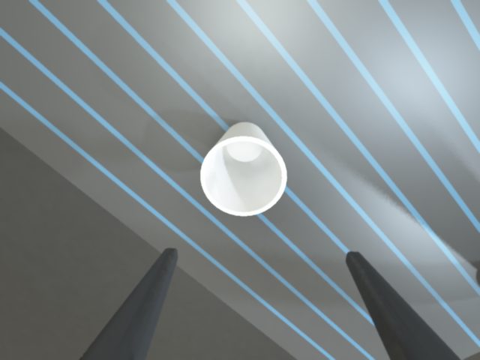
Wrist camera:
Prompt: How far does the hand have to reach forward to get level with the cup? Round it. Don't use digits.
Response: Six inches.

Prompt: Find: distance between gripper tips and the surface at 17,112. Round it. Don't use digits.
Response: Thirteen inches.

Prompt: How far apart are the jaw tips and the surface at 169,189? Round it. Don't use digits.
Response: Nine inches.

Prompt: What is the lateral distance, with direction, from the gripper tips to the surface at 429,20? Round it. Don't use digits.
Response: Right seven inches.

